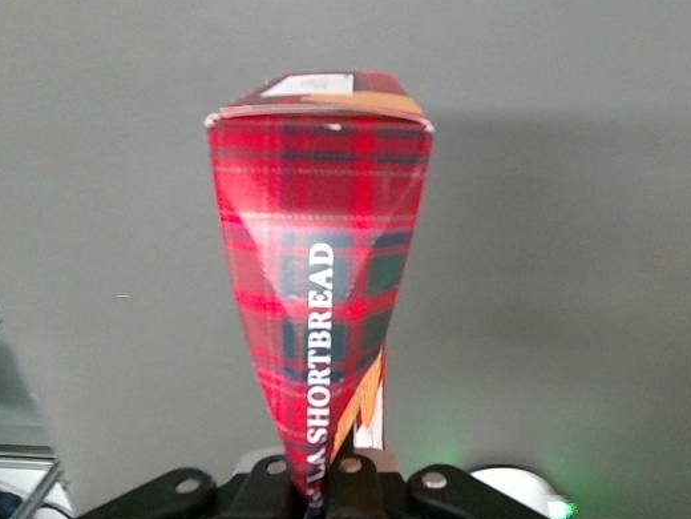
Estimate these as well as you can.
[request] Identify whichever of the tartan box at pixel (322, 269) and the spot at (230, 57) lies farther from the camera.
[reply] spot at (230, 57)
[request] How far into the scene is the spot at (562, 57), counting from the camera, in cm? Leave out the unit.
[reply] 46.9
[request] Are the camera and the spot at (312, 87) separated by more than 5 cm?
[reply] Yes.
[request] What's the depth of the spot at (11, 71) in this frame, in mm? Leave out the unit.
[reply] 528
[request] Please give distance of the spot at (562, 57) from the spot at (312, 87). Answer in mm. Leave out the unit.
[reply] 446
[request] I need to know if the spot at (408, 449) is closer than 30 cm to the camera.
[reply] No.
